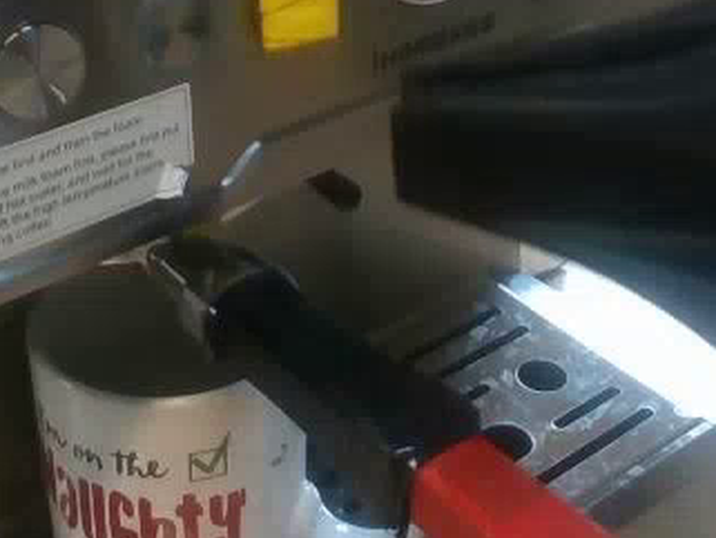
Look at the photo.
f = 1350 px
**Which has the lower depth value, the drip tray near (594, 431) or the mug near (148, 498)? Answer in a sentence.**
Of the drip tray near (594, 431) and the mug near (148, 498), the shallower in depth is the mug.

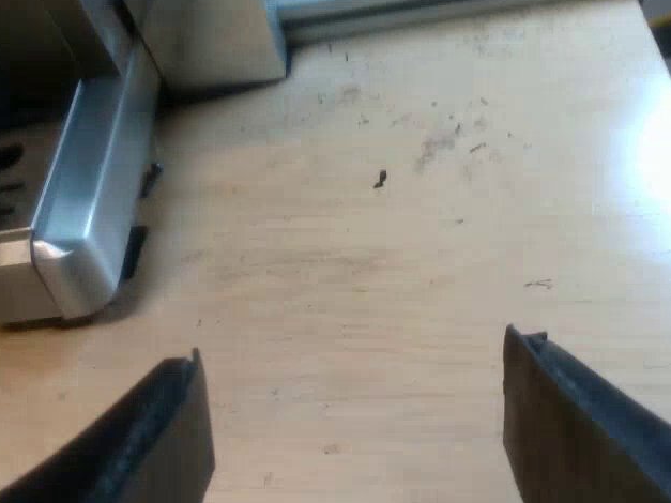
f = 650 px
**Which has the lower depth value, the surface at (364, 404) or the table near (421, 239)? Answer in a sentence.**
Of the surface at (364, 404) and the table near (421, 239), the shallower in depth is the surface at (364, 404).

